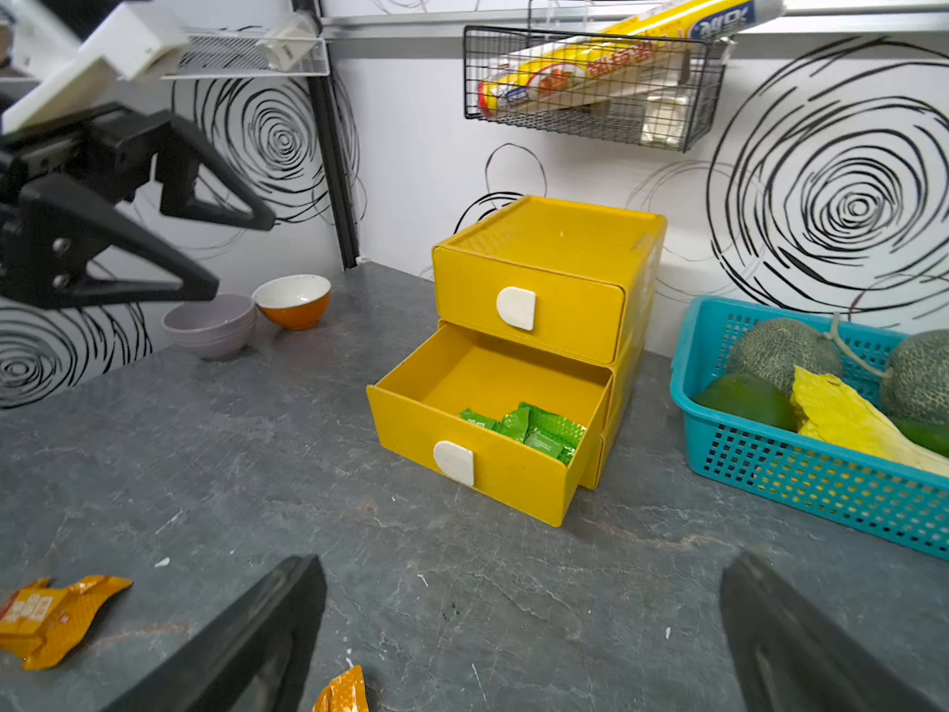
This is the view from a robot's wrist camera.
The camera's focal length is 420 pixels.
What direction, left or right, puts the gripper in line with the basket at (624, 88)?
=> Right
Q: lateral offset of the yellow drawer at (548, 273) from the end effector's fingertips. Answer in inches.
=> 0.8 inches right
how much further does the gripper need to advance to be level with the basket at (624, 88)
Answer in inches.
=> 16.6 inches
In the wrist cam view, is the basket at (624, 88) up or down from where the gripper points, and by how much? Answer in inches.
=> 4.1 inches up
How far should I advance the hand so its fingertips are level with the yellow drawer at (548, 273)? Answer in inches.
=> 11.1 inches
